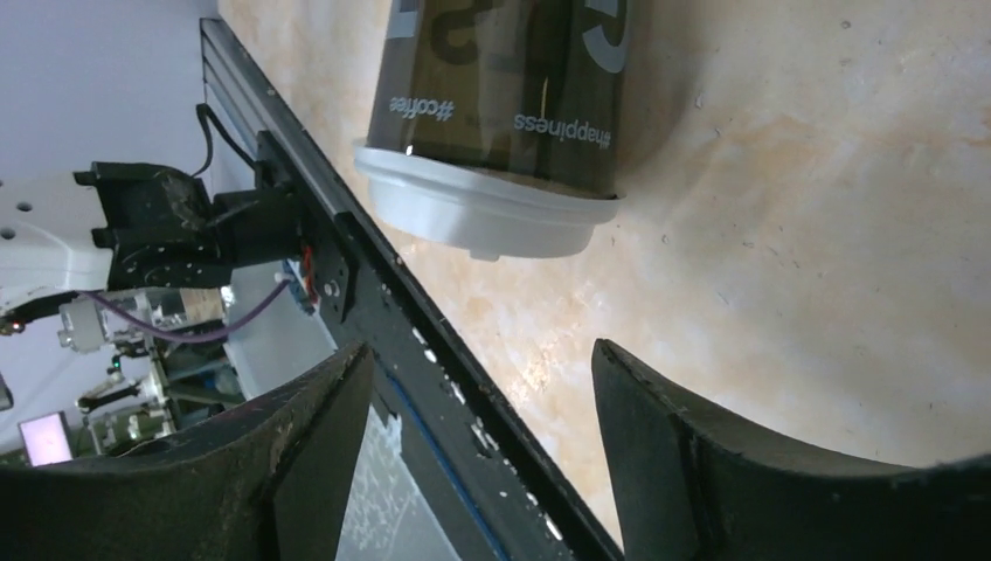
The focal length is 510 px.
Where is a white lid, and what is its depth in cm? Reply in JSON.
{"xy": [452, 205], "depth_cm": 13.4}
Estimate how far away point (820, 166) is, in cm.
13.4
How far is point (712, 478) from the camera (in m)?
0.070
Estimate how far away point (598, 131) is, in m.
0.143
